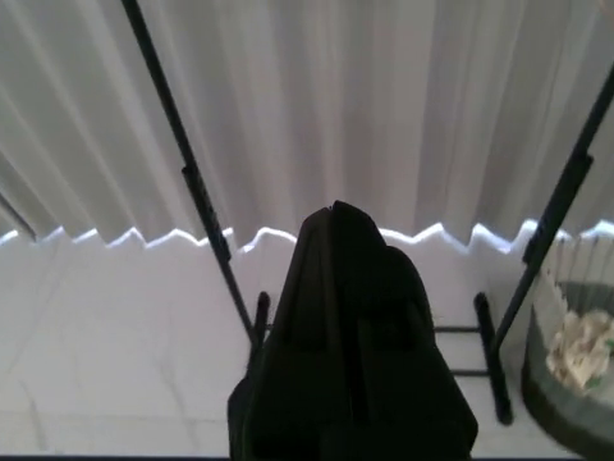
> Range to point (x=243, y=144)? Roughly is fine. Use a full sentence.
Point (x=243, y=144) appears at a camera distance of 138 centimeters.
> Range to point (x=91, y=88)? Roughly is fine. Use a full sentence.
Point (x=91, y=88) appears at a camera distance of 121 centimeters.
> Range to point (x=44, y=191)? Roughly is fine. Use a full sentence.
Point (x=44, y=191) appears at a camera distance of 153 centimeters.
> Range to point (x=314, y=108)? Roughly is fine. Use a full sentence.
Point (x=314, y=108) appears at a camera distance of 129 centimeters.
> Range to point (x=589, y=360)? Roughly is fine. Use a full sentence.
Point (x=589, y=360) appears at a camera distance of 78 centimeters.
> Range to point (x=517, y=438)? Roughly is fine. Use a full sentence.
Point (x=517, y=438) appears at a camera distance of 111 centimeters.
